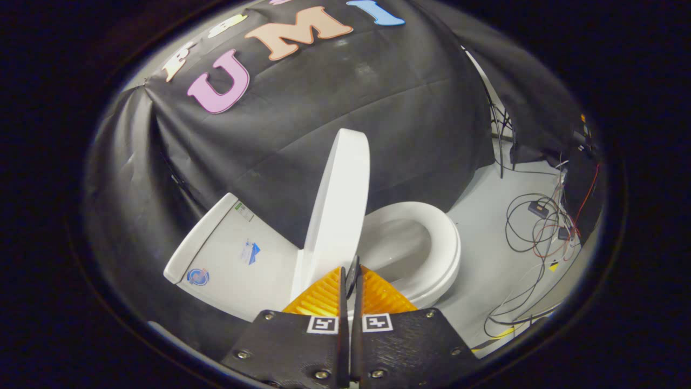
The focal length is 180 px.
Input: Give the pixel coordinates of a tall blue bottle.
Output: Not visible.
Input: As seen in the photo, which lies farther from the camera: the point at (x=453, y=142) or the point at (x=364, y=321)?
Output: The point at (x=453, y=142).
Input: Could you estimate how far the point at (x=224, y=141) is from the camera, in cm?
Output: ~57.0 centimeters.
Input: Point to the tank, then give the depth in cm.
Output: (x=232, y=254), 34.4 centimeters
